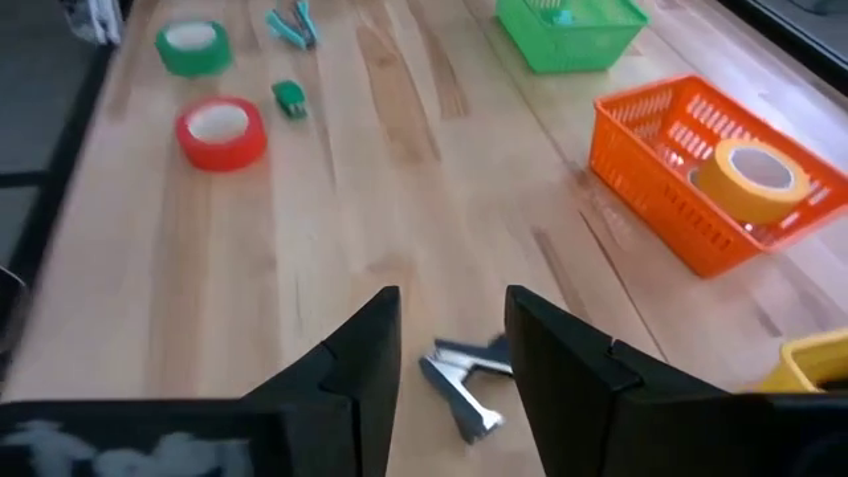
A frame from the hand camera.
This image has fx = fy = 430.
* **TCP lateral offset to the red tape roll at (221, 138):** 157 mm left
* **fingers to the red tape roll at (221, 138) forward along the gripper's axis:** 228 mm
* **the yellow bin at (814, 357) lateral position vs fingertips:** 186 mm right
